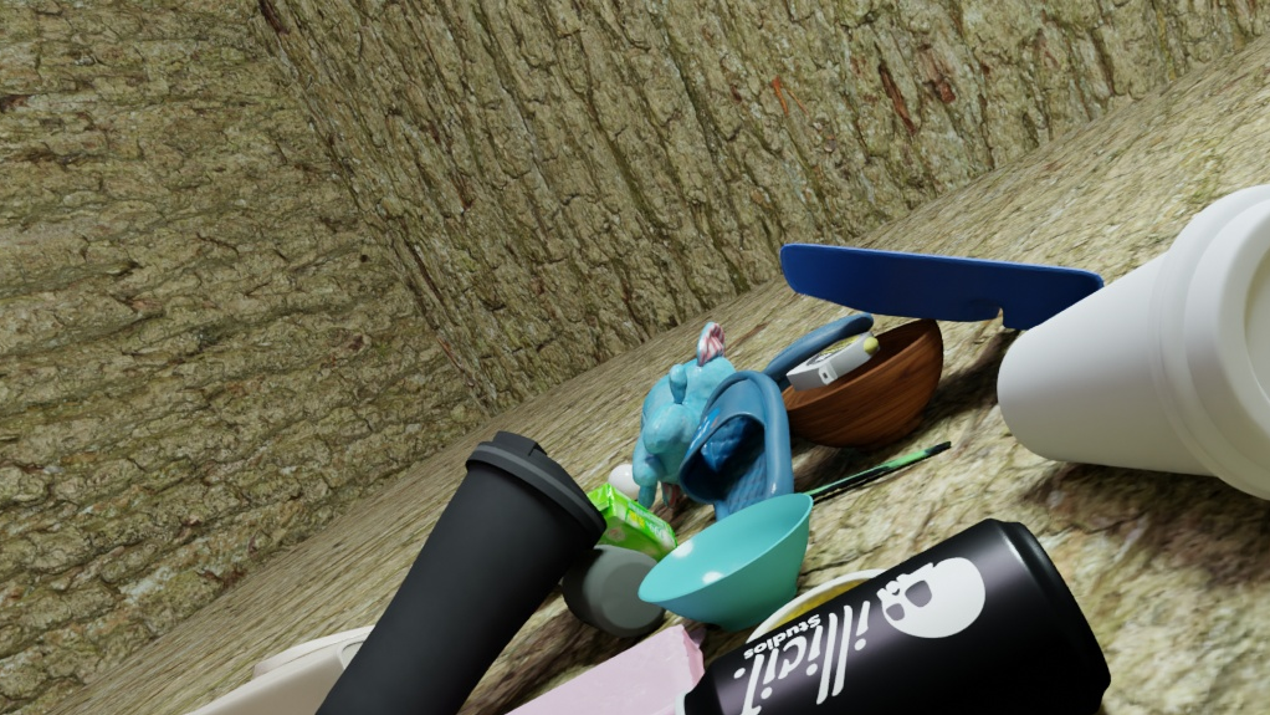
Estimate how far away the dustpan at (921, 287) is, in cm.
94.3
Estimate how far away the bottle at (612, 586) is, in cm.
81.3
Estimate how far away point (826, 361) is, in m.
0.883
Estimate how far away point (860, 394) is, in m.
0.880
